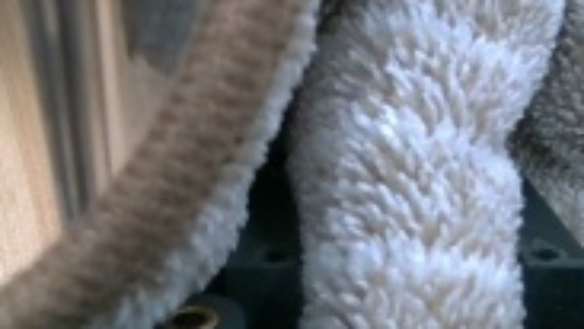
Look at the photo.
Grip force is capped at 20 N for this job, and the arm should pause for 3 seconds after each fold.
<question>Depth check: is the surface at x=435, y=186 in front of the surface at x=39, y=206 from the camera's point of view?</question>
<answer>yep</answer>
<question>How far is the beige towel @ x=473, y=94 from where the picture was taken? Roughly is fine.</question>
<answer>3 in</answer>
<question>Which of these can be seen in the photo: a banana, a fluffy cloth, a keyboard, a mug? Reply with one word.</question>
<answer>Cloth</answer>
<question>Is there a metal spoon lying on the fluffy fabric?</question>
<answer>No, there isn't.</answer>
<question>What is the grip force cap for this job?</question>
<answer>The grip force is capped at 20 N.</answer>
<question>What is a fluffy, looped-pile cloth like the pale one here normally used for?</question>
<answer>Drying or wiping things.</answer>
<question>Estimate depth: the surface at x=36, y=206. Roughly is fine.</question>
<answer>6 in</answer>
